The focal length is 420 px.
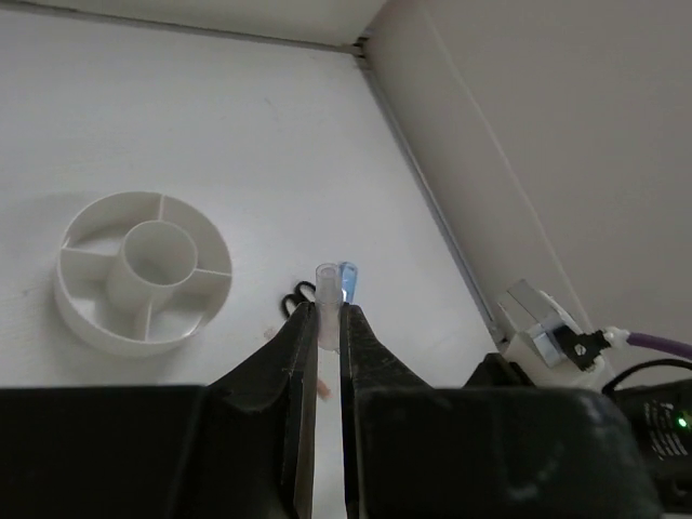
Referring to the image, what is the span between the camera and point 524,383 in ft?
0.87

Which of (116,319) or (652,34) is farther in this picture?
(652,34)

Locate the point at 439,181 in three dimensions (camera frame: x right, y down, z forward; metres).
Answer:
(0.186, -0.174, 0.870)

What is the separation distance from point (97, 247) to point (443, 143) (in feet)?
2.15

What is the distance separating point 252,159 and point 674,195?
24.11 inches

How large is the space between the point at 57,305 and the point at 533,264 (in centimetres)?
72.3

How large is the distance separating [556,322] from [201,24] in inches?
26.20

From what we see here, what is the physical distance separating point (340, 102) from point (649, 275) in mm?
592

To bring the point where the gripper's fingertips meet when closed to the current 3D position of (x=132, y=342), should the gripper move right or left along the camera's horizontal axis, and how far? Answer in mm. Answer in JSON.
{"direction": "left", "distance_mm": 174}

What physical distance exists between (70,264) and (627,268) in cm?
75.2

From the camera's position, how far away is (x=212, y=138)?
58.0cm

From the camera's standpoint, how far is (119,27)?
21.95 inches

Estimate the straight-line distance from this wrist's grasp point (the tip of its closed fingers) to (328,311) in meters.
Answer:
0.007

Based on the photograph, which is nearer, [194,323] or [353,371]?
[353,371]

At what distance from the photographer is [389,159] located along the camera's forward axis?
804 mm

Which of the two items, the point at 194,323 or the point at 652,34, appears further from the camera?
the point at 652,34

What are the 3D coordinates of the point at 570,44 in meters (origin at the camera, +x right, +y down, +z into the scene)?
(0.343, -0.343, 0.649)

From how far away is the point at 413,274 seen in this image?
2.385 feet

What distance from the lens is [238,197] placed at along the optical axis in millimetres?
571

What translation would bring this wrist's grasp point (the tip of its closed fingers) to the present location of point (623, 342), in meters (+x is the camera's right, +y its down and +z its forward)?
(0.151, 0.024, 0.073)

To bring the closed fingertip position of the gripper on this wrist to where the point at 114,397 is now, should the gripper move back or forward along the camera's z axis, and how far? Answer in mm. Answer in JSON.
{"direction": "back", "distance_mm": 115}

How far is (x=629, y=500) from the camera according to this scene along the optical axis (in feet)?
0.10

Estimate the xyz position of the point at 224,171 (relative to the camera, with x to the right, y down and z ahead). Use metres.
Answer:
(-0.169, -0.128, 0.573)

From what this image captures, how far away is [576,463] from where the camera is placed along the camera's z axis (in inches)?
1.22

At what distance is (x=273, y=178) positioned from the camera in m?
0.62

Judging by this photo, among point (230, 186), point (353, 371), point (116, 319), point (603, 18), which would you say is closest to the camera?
point (353, 371)

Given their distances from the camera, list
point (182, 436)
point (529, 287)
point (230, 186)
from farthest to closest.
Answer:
point (230, 186), point (529, 287), point (182, 436)
